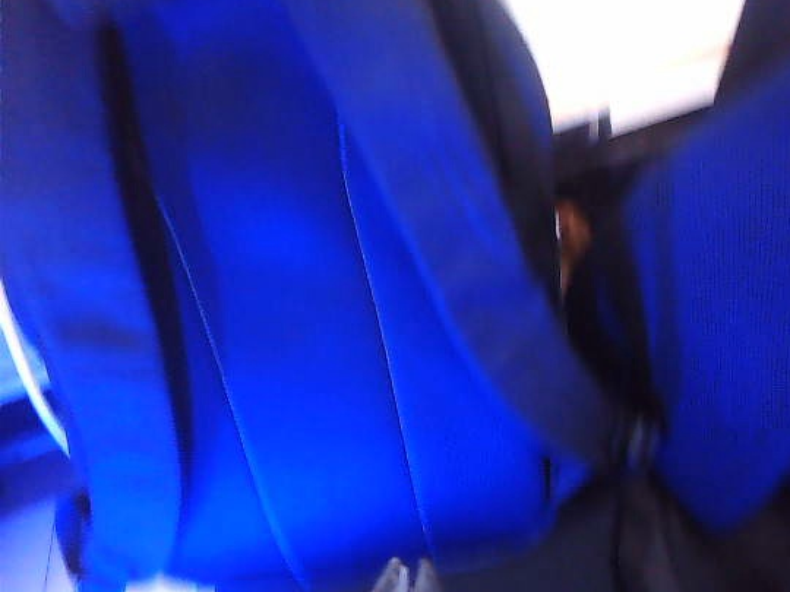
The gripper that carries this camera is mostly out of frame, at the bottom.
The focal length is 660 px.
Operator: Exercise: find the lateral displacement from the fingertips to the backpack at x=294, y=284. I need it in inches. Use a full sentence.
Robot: With respect to the gripper tips, the lateral displacement of the backpack at x=294, y=284 is 3.9 inches left.
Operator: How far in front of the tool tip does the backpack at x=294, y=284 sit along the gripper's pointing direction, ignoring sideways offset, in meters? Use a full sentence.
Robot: Counting only the direction the gripper points, the backpack at x=294, y=284 is ahead of the jaw tips by 0.262 meters.
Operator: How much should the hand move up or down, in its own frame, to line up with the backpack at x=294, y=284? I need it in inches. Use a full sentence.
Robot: The gripper's vertical error to the backpack at x=294, y=284, expressed in its own frame, is 4.0 inches down.
